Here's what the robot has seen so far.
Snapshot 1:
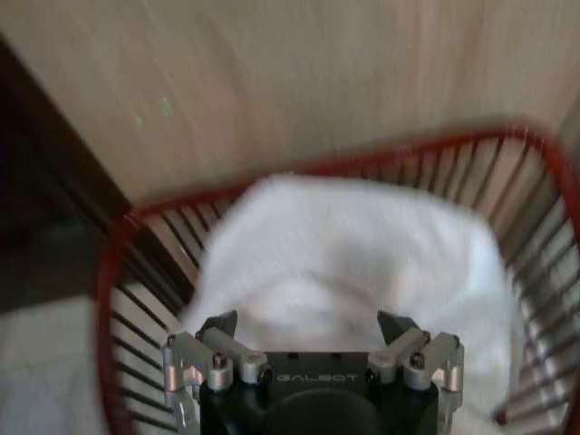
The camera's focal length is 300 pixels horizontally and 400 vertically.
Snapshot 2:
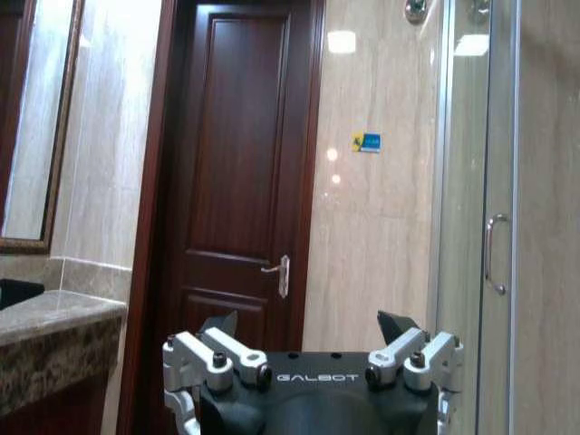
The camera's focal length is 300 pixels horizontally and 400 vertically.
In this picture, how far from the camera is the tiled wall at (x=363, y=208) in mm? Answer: The estimated depth of the tiled wall at (x=363, y=208) from the camera is 1284 mm.
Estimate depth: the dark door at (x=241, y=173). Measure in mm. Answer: The range from the camera to the dark door at (x=241, y=173) is 1474 mm.
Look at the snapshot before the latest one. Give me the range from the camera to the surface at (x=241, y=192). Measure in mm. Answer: The distance between the lens and the surface at (x=241, y=192) is 301 mm.
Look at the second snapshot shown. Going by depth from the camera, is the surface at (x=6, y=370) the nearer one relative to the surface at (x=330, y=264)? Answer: Yes
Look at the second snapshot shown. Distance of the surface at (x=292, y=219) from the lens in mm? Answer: Along the camera's viewing axis, the surface at (x=292, y=219) is 1416 mm out.
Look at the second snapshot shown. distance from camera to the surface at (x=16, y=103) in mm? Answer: The scene depth at the surface at (x=16, y=103) is 1441 mm.
